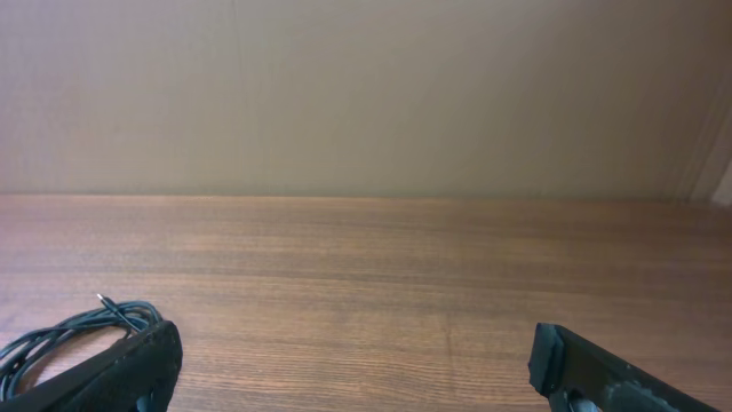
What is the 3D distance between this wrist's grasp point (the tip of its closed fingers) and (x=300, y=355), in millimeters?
260

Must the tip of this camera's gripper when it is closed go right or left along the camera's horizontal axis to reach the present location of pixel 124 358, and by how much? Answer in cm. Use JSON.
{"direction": "left", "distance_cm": 4.6}

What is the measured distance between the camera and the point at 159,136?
63.1 centimetres

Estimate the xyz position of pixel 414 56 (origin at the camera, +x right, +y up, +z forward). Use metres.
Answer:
(0.078, 0.221, 0.551)

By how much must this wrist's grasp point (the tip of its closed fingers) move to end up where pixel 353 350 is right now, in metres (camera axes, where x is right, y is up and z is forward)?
(-0.007, -0.096, 0.239)

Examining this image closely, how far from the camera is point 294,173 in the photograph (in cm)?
64.4

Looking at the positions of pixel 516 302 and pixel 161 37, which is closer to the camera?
pixel 516 302

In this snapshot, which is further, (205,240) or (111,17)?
(111,17)

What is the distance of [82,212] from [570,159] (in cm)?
80.4

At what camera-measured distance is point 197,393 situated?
29.7 cm

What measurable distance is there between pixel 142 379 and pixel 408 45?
552 millimetres

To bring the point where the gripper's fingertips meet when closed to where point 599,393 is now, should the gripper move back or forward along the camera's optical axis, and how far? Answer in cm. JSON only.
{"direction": "back", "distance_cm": 2.3}

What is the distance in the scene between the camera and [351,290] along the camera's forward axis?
16.22 inches

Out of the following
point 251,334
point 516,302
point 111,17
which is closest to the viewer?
point 251,334

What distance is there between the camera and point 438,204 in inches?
23.76

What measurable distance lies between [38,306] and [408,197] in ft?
1.685

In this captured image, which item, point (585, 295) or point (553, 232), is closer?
point (585, 295)

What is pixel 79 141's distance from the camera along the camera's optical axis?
0.644 m

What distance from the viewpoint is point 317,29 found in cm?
54.3

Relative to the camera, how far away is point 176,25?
0.554m

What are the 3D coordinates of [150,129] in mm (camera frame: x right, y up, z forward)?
(-360, 128, 627)

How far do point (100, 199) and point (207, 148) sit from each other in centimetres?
21.9

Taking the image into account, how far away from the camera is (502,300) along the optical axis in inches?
15.39

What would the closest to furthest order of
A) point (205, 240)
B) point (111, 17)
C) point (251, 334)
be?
point (251, 334), point (205, 240), point (111, 17)

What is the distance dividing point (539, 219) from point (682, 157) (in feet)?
0.878

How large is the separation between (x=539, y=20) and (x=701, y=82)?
26.1cm

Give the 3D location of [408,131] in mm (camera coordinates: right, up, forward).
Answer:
(75, 120, 600)
